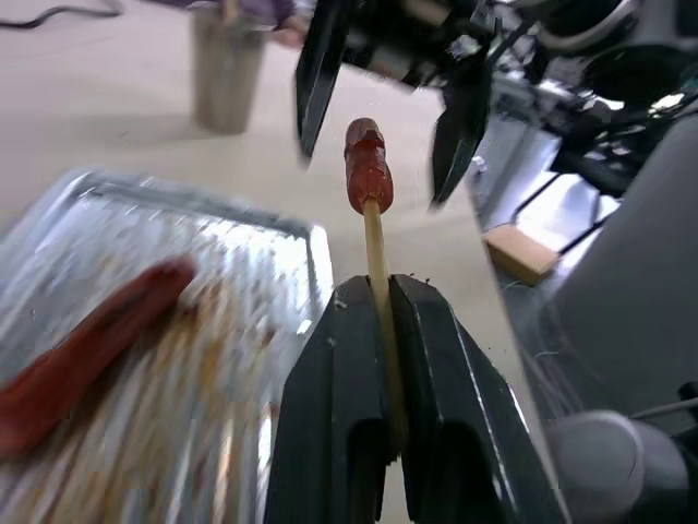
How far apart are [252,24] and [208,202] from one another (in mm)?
159

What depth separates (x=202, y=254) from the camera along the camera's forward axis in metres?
0.218

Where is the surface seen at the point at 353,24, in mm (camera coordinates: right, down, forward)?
(3, -102, 179)

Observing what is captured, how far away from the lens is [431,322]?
7.2 centimetres

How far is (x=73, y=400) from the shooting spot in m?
0.140

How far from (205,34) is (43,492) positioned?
0.309 meters

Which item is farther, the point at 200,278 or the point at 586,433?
the point at 586,433

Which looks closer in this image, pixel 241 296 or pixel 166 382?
pixel 166 382

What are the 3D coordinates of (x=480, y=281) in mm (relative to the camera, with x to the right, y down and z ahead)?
(88, 10, 286)

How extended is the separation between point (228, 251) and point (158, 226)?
0.039m

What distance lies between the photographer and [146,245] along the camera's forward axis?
0.212 meters

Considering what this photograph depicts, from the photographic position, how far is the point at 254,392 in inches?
6.46

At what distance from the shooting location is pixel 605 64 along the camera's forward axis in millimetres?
272

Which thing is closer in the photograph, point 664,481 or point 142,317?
point 142,317

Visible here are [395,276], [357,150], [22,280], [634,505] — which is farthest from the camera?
[634,505]

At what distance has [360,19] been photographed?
0.179 metres

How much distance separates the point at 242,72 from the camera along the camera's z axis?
0.341 m

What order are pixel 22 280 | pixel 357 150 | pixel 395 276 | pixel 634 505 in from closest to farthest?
pixel 395 276 → pixel 357 150 → pixel 22 280 → pixel 634 505

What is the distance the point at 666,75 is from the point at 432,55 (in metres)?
0.180

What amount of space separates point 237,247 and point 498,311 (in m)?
0.161

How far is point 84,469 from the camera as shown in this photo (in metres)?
0.127

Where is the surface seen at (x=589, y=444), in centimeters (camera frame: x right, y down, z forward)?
(19.2, 14.3, 33.9)

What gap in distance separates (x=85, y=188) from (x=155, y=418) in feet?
0.500
